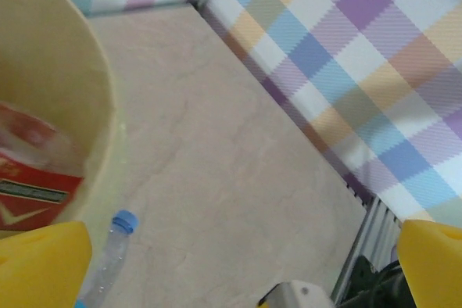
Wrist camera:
[request] what's the side-to-side gap from the fingers to the bottle
(A) left by 17.5 cm
(B) right by 17.5 cm
[reply] A
[request] How far is the bottle displaced vertically from the end effector's aim, in the end effector frame?
(A) down by 27.2 cm
(B) up by 27.2 cm
[reply] A
[request] What's the forward offset of the bottle from the fingertips along the tool axis?
(A) 30.4 cm
(B) 18.1 cm
(C) 51.1 cm
[reply] B
